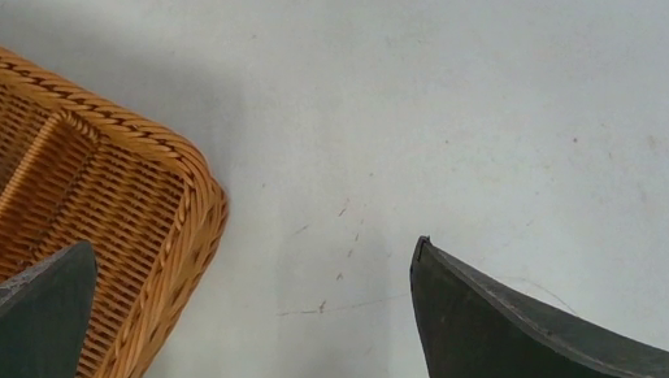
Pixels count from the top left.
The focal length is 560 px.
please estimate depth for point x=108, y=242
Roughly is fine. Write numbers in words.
Thirty-seven centimetres.
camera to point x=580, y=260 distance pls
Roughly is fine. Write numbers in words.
Thirty-three centimetres.
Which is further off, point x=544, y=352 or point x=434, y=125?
Point x=434, y=125.
